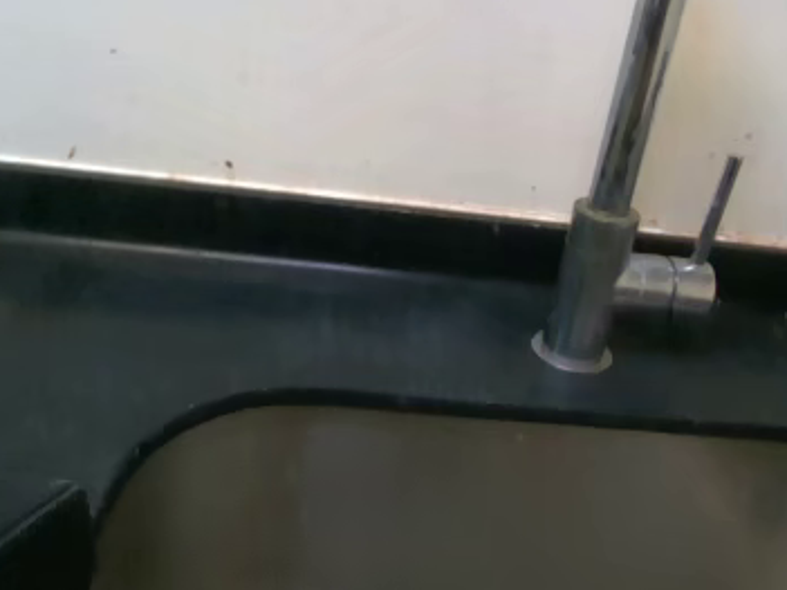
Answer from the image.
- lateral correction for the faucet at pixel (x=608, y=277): Right
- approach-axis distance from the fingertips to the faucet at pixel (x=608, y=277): 280 mm
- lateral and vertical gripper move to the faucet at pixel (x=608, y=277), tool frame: 81 mm to the right, then 107 mm down
